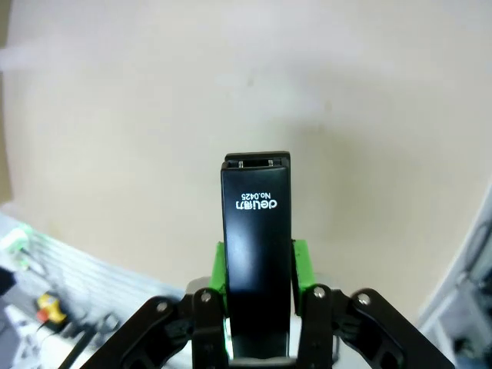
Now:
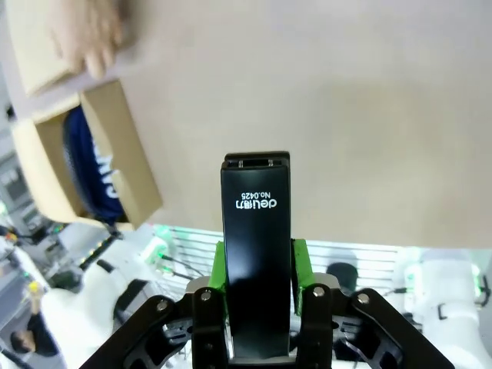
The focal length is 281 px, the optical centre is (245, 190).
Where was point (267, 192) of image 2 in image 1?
moved
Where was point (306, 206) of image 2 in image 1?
[116, 234]
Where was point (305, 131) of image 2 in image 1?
[118, 162]
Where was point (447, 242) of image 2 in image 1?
hidden
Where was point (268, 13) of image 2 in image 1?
[111, 40]
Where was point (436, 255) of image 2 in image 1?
hidden
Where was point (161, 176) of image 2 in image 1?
[13, 172]
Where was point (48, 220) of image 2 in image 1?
out of view
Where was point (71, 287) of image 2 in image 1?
out of view
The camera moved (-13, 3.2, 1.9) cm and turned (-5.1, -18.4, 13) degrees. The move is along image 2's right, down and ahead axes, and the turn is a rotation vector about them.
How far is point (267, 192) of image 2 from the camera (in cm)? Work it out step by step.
Match in image 1: it moved, so can't triangulate
Estimated depth ≈ 11.3 cm
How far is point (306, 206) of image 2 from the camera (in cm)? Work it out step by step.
Match in image 1: (116, 234)
Lens distortion: too large to triangulate
Estimated depth ≈ 39.4 cm
